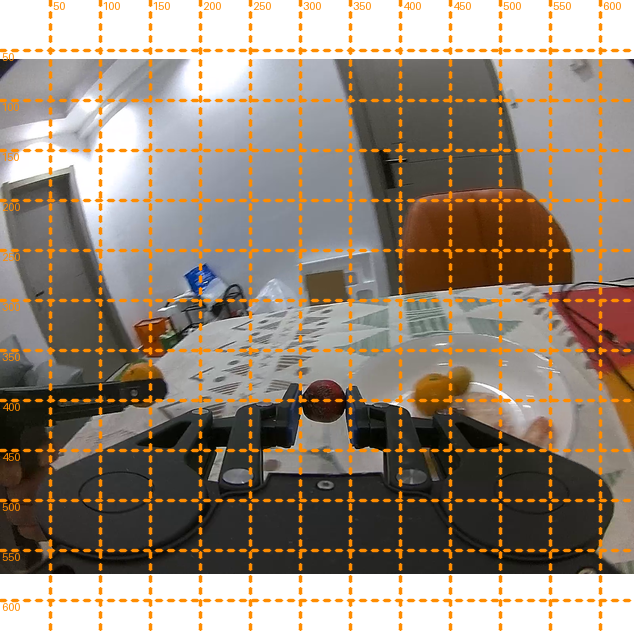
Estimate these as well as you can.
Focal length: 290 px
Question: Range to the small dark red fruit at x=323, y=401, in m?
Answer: 0.13

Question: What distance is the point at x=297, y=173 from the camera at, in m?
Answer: 1.58

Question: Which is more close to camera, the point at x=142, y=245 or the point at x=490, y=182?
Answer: point at x=490, y=182

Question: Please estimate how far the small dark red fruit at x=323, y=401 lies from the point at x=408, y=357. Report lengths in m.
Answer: 0.19

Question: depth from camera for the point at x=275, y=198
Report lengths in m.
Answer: 1.68

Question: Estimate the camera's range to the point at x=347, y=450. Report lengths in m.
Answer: 0.21

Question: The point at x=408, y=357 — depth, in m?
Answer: 0.29

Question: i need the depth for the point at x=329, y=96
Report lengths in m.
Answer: 1.32

